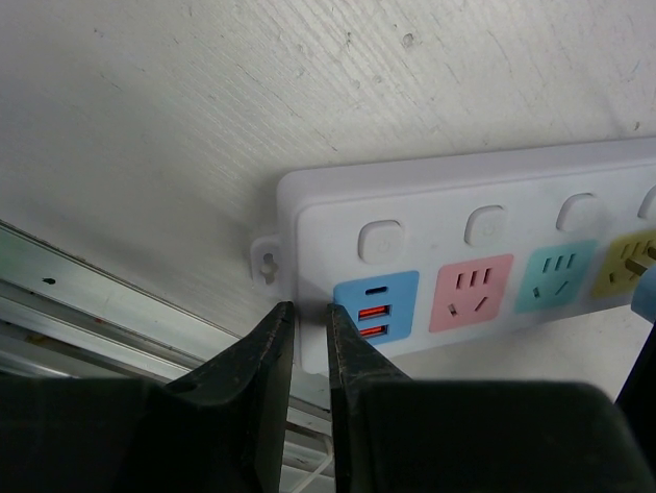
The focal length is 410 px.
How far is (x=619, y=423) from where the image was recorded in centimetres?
3.2

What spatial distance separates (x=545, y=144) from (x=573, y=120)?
0.57 inches

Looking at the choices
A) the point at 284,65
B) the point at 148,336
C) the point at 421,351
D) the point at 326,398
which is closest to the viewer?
the point at 421,351

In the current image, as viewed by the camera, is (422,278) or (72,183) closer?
(72,183)

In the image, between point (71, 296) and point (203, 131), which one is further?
point (71, 296)

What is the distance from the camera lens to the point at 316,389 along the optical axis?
227 mm

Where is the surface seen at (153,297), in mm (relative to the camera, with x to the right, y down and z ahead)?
(-72, 21, 165)

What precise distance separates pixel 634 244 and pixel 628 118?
0.06 metres

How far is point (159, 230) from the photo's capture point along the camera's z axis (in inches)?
5.78

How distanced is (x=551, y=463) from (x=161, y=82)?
13.1cm

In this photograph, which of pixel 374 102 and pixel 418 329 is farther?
pixel 418 329

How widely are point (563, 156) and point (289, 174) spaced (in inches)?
4.20

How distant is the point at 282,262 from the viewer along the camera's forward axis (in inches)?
5.72

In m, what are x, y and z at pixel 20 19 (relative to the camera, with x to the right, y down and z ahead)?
(-0.081, -0.059, 0.105)

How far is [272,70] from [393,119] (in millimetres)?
47

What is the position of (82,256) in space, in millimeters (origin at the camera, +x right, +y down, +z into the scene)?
(-88, 4, 144)

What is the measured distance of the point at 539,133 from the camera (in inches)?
6.81

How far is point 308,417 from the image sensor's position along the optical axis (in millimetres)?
239

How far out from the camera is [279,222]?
0.14m

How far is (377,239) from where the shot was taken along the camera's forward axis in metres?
0.14

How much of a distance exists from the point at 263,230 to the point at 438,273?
69 mm

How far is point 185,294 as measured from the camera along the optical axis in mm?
165

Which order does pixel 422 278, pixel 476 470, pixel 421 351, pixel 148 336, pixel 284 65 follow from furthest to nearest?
1. pixel 148 336
2. pixel 422 278
3. pixel 284 65
4. pixel 421 351
5. pixel 476 470
